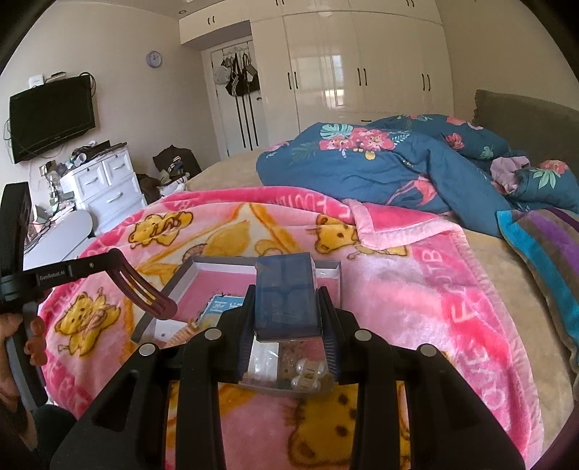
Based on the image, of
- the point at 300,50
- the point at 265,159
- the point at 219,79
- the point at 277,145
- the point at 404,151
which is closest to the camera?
the point at 404,151

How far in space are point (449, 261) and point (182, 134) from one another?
2926mm

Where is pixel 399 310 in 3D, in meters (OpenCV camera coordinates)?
(0.171, 0.111, 0.296)

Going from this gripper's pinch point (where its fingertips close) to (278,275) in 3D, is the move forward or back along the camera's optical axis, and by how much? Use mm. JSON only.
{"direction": "back", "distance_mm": 19}

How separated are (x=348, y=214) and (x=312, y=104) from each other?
2.279 metres

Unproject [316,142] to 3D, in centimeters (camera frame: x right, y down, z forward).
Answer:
(8.4, -28.2, 61.1)

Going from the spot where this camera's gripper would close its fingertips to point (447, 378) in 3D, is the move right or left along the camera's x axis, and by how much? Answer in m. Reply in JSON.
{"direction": "right", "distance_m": 0.050}

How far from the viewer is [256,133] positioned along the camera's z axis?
3068mm

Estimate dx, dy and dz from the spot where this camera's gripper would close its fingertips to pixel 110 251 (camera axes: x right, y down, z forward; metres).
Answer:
(-0.193, -0.022, 0.055)

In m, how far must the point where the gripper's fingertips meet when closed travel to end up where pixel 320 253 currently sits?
0.329

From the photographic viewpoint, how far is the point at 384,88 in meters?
1.929

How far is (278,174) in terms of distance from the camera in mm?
679

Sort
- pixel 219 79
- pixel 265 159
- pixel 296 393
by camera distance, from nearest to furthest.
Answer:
pixel 296 393 < pixel 265 159 < pixel 219 79

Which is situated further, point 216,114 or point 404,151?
point 216,114

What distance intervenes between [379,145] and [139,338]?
0.660 m

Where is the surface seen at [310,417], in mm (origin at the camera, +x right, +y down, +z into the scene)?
(26, 206, 191)

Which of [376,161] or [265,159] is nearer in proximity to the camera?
[376,161]

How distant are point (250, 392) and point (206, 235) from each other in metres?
0.431

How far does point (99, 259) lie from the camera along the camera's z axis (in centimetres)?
16.9

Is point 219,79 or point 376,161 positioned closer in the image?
point 376,161

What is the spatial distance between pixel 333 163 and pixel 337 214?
0.143m

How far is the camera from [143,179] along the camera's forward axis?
1.527m

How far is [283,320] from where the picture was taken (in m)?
0.097

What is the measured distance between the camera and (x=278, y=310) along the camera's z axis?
100mm

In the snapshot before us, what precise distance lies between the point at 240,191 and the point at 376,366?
70.3 centimetres

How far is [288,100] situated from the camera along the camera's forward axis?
2244mm

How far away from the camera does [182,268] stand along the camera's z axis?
0.409 meters
